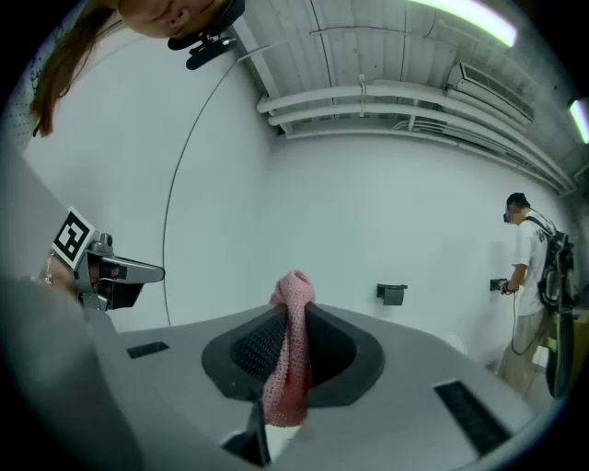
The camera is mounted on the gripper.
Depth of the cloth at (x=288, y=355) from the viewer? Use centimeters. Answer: 8.2 centimeters
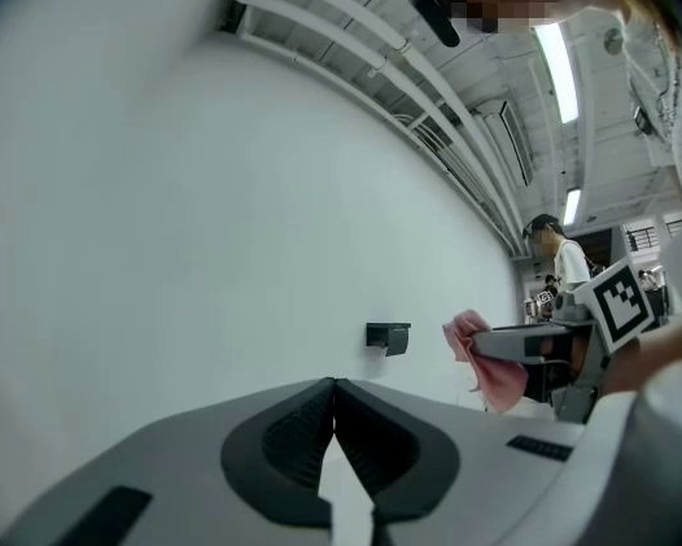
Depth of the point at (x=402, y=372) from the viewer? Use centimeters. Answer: 88.0 centimeters
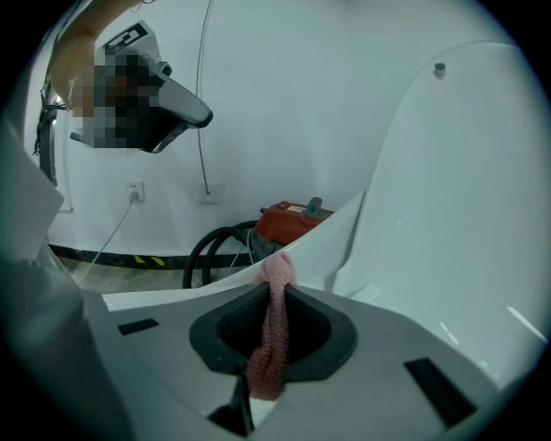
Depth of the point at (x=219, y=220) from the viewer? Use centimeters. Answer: 57.6 centimeters
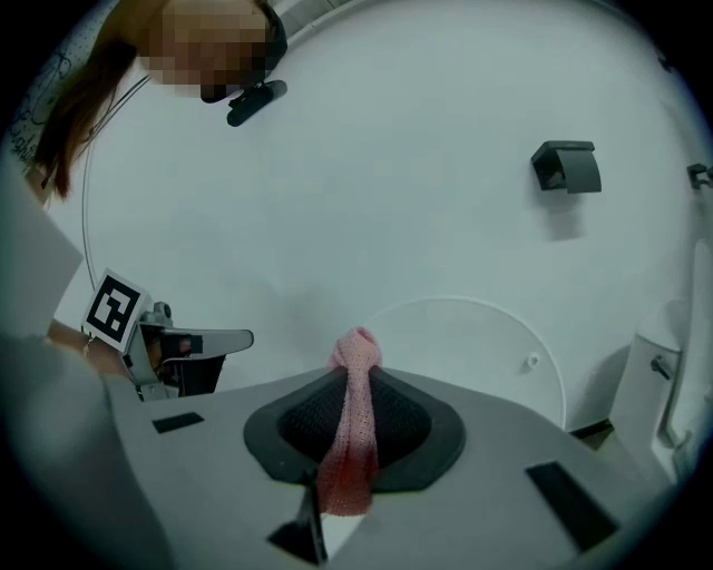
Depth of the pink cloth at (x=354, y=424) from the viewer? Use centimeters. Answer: 8.7 centimeters
